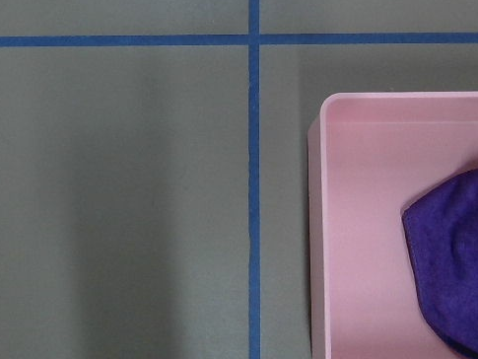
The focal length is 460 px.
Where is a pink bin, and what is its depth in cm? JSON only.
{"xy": [381, 148], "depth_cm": 41.7}
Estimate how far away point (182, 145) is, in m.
0.425
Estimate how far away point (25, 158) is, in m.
0.427
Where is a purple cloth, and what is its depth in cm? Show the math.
Location: (466, 230)
Edge pixels: (465, 173), (465, 356)
Span in pixels = 356 − 173 = 183 px
Real span ≈ 16.1 cm
Depth = focal length × real span ÷ span in pixels = 460 × 16.1 ÷ 183 = 40.5 cm
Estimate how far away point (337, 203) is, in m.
0.415
